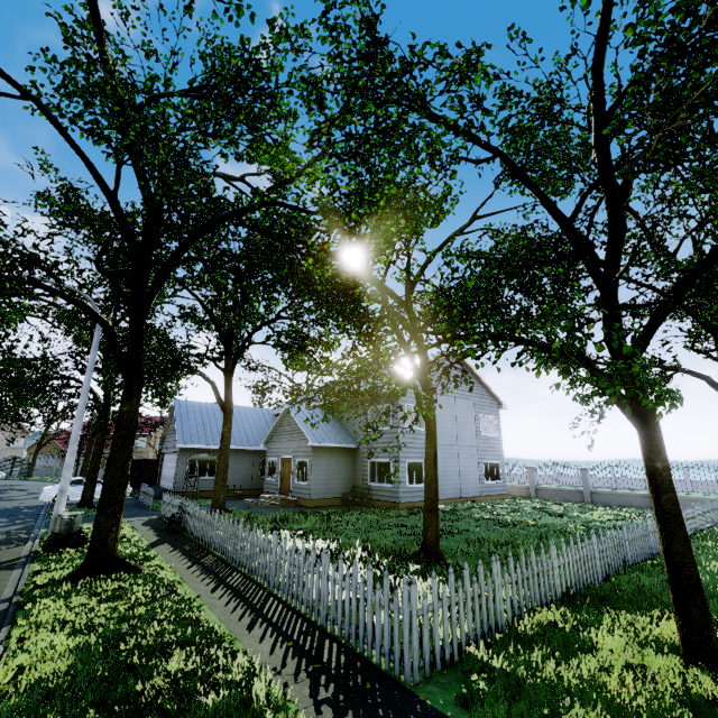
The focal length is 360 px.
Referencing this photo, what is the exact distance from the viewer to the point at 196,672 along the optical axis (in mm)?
4613

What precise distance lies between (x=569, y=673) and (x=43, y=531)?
1774cm

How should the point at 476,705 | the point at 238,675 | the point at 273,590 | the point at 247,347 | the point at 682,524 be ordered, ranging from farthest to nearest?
the point at 247,347
the point at 273,590
the point at 682,524
the point at 238,675
the point at 476,705

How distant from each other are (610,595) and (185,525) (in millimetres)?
12937

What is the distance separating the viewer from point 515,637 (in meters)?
5.55

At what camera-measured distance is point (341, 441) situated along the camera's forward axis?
69.1 feet

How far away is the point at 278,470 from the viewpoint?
894 inches

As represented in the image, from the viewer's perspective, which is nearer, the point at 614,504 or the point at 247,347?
the point at 247,347

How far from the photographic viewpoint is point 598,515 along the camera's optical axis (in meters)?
16.9

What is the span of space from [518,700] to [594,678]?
111cm

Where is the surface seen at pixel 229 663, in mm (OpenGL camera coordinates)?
(-1717, -4037, -4758)

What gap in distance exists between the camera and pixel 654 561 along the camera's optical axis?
9.90 m

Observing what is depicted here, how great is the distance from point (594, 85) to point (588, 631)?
8151mm

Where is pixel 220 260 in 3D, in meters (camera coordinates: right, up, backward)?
(-4.18, 2.96, -10.83)

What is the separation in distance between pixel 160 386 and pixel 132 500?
41.7ft

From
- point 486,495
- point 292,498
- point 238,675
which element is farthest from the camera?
point 486,495

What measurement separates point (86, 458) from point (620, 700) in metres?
39.8

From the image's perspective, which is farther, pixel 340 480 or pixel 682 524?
pixel 340 480

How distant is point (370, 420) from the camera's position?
69.6 feet

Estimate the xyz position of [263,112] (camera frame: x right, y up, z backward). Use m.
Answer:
(-2.55, 6.55, -9.55)

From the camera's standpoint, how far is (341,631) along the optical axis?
18.5 ft

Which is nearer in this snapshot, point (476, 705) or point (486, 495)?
point (476, 705)

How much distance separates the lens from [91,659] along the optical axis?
16.1ft
